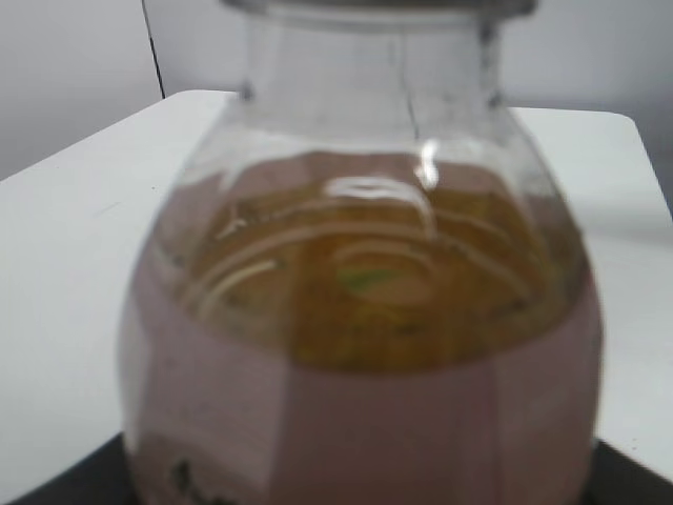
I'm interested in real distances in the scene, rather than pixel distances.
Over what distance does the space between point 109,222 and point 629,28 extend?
0.543 meters

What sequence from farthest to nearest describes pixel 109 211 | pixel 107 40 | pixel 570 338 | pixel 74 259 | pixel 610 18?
pixel 107 40 → pixel 610 18 → pixel 109 211 → pixel 74 259 → pixel 570 338

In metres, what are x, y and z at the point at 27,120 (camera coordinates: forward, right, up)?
(0.577, -0.341, 0.127)

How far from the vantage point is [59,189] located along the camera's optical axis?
465mm

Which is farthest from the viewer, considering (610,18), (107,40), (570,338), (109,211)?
(107,40)

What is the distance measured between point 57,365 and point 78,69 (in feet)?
1.482

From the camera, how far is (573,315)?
30.6cm

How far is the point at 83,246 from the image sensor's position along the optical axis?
38.2 cm

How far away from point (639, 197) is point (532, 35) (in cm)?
25.3

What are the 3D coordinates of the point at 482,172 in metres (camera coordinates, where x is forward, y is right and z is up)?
(0.470, 0.132, 0.057)

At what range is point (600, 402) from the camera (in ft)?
0.805

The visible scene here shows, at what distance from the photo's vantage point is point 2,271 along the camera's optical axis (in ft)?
1.176

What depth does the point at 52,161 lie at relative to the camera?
1.715 feet

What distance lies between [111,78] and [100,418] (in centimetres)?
52.4

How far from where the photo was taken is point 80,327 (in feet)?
1.002

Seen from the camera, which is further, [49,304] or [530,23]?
[530,23]

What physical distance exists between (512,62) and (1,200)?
1.771 ft

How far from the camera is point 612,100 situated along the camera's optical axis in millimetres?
584

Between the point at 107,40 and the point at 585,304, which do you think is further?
the point at 107,40

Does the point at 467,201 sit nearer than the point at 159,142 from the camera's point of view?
Yes

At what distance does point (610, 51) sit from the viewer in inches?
22.07

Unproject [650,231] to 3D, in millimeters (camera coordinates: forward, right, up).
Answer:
(370, 223, 2)

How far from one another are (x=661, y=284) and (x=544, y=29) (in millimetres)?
358
